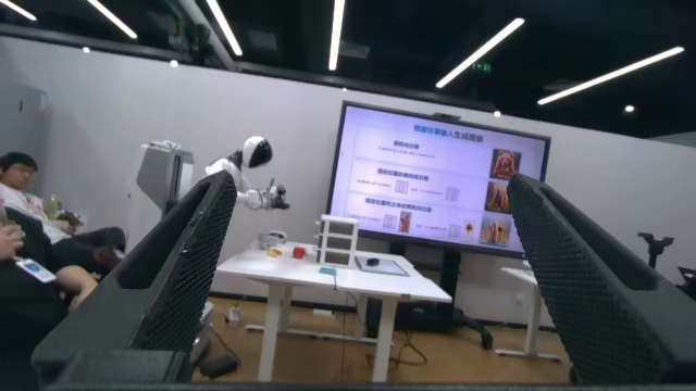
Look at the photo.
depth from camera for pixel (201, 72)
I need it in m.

3.34

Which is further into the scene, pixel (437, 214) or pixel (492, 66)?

pixel (492, 66)

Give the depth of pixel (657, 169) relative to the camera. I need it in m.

3.55

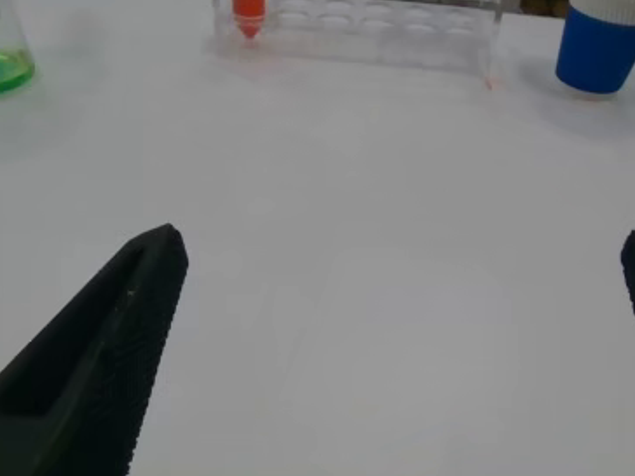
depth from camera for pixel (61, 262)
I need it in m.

0.32

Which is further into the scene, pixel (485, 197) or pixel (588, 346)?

pixel (485, 197)

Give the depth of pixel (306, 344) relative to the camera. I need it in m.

0.28

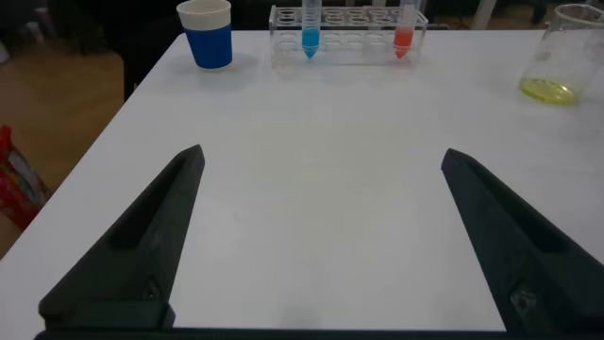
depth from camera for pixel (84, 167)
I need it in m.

0.33

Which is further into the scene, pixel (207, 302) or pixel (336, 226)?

pixel (336, 226)

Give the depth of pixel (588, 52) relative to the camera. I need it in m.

0.37

